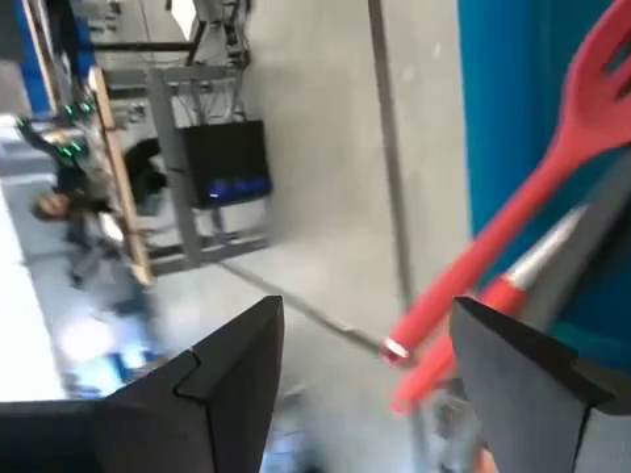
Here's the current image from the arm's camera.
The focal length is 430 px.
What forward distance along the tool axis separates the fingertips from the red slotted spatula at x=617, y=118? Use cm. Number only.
10.8

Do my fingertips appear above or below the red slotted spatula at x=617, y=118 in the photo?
below

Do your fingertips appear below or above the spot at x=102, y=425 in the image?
above

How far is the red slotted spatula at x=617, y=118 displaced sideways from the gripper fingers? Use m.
right: 0.123

